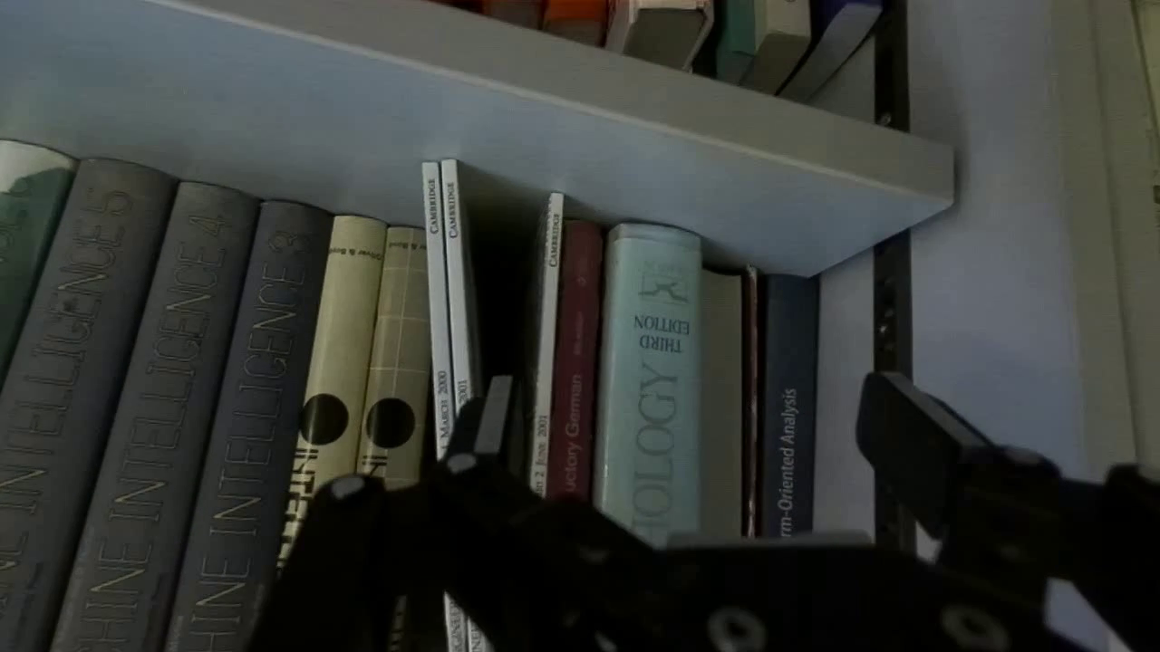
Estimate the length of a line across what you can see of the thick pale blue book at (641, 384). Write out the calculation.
Actual span ~ 4.2 cm
Edge pixels: (599, 384), (698, 385)
Span in the image = sqrt((698 - 599)**2 + (385 - 384)**2) = 99 px
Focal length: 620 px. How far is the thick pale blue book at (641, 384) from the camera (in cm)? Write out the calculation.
Distance from the camera = focal length * actual span / span in the image = 620 * 4.2 / 99 = 26.3 cm
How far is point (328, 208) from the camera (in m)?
0.308
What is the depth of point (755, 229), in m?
0.264
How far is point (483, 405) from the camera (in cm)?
13.9
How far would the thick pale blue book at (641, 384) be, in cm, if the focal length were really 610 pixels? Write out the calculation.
Distance from the camera = focal length * actual span / span in the image = 610 * 4.2 / 99 = 25.9 cm
